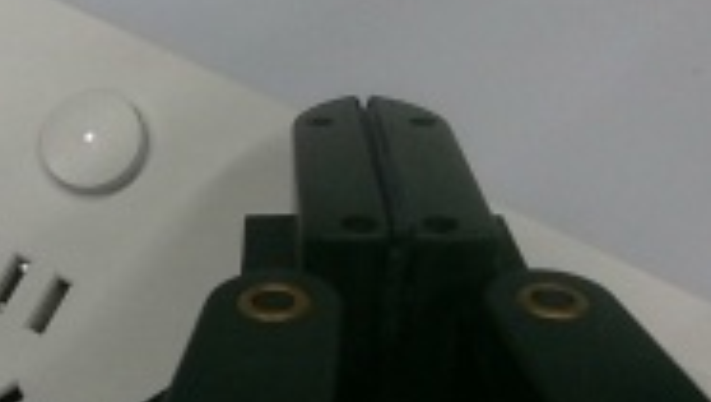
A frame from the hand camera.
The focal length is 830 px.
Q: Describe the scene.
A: A dark gripper with two jaws close together reaches in from the bottom of the view. Beneath it is a pale surface with a round white knob or button and some dark rectangular slots on the left. The background beyond the surface's edge is plain grey.
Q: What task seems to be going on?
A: Possibly approaching a white panel
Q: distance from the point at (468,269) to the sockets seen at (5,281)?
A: Roughly 64 millimeters in a straight line.
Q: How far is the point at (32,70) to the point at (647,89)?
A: approx 105 millimeters
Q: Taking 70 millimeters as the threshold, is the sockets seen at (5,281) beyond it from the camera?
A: yep
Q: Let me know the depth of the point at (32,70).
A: The point at (32,70) sits about 118 millimeters away.
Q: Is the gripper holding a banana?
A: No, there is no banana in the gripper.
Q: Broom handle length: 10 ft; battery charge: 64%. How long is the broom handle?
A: The broom handle is 10 ft long.
